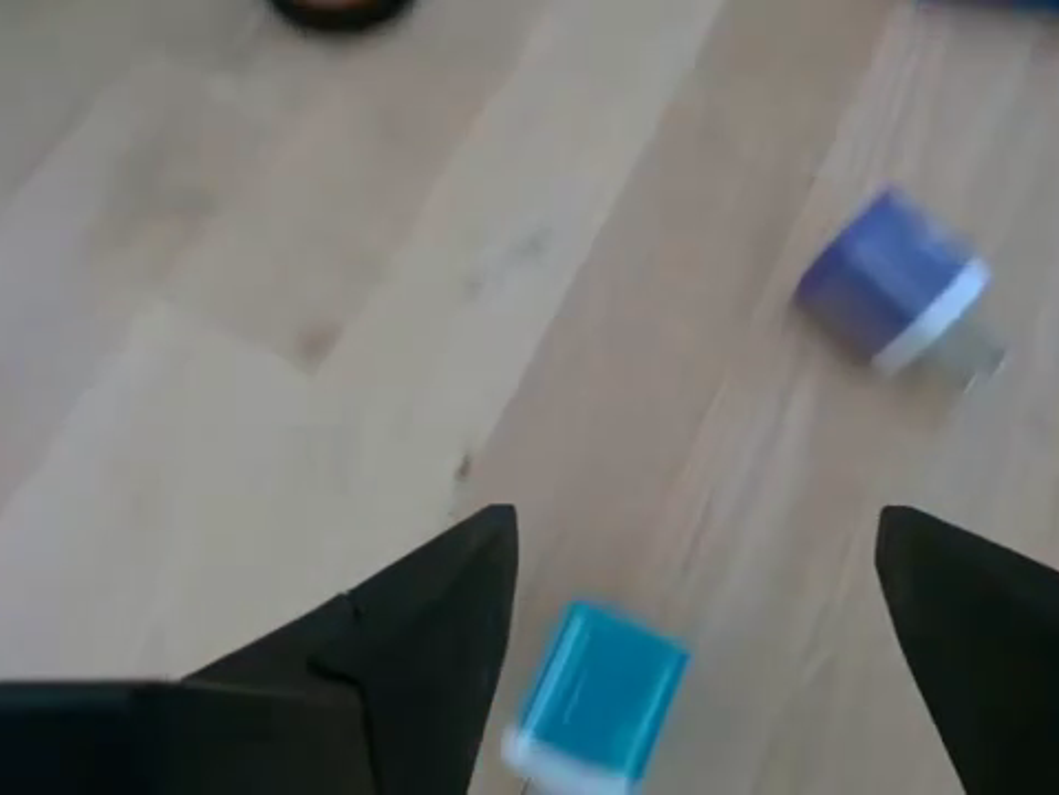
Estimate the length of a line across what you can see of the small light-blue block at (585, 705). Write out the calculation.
Physical size ≈ 2.7 cm
Edges: (531, 684), (658, 735)
Apparent size = √((658 − 531)² + (735 − 684)²) = 137 px
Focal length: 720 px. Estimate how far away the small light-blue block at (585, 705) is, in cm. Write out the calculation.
Depth = focal length × physical size ÷ apparent size = 720 × 2.7 ÷ 137 = 14.2 cm
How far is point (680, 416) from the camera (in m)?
0.186
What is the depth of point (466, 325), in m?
0.187
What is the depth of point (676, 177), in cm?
20.2
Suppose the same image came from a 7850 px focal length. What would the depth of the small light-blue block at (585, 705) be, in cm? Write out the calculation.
Depth = focal length × physical size ÷ apparent size = 7850 × 2.7 ÷ 137 = 154.7 cm
